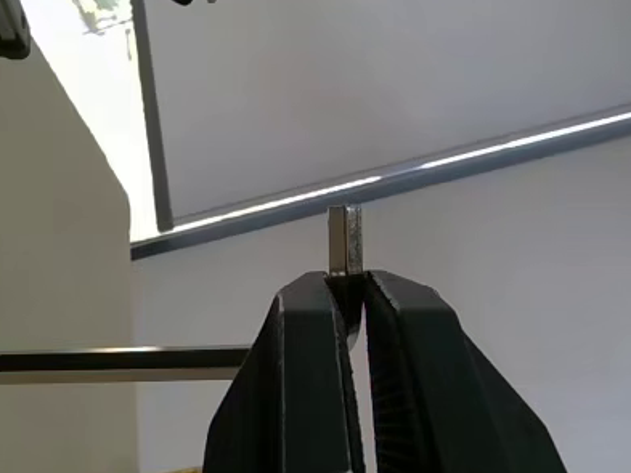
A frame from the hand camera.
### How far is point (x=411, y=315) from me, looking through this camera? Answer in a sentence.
The range from the camera to point (x=411, y=315) is 7.8 cm.

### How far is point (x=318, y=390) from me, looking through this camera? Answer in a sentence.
The range from the camera to point (x=318, y=390) is 6.6 cm.

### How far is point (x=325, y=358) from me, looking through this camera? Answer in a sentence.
The range from the camera to point (x=325, y=358) is 7.1 cm.

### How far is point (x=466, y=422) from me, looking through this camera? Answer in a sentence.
The range from the camera to point (x=466, y=422) is 6.4 cm.

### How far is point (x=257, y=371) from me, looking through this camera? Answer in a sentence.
The range from the camera to point (x=257, y=371) is 7.3 cm.

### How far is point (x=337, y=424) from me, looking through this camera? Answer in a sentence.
The range from the camera to point (x=337, y=424) is 6.3 cm.

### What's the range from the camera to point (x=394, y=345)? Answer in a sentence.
The camera's distance to point (x=394, y=345) comes out to 7.6 cm.

